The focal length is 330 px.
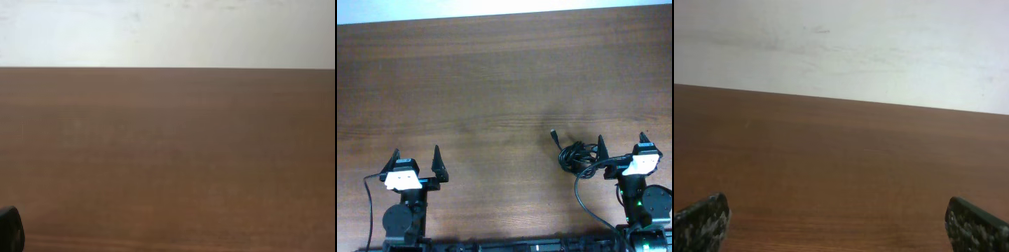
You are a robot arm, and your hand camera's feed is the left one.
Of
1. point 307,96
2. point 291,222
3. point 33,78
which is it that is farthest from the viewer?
point 33,78

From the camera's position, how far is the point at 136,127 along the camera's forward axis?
17.80 inches

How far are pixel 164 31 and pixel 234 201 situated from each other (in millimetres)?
361

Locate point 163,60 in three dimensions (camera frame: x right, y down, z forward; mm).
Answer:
(-7, -123, 617)

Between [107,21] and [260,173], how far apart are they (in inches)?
15.17

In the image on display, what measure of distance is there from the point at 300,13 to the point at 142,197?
42.9 centimetres

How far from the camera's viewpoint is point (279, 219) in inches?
12.23

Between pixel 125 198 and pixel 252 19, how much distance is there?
394 millimetres

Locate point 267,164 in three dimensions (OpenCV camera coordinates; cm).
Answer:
(11.7, 4.5, 37.8)

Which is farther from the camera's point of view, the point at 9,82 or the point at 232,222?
the point at 9,82

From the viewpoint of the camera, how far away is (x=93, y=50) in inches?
24.17

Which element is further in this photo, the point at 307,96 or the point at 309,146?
the point at 307,96

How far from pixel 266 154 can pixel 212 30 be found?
0.920 feet

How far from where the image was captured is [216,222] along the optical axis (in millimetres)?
311

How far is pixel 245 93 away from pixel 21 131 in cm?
33.7

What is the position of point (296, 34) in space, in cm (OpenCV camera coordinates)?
(23.3, -16.6, 57.2)

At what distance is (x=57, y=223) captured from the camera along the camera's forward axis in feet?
1.040

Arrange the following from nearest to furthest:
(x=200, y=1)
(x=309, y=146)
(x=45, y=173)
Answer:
(x=45, y=173) < (x=309, y=146) < (x=200, y=1)

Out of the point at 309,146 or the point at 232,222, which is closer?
the point at 232,222

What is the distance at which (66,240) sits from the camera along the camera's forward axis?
300 millimetres

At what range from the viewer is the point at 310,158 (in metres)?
0.387

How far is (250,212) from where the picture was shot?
319 mm

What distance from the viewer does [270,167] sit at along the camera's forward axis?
14.68 inches
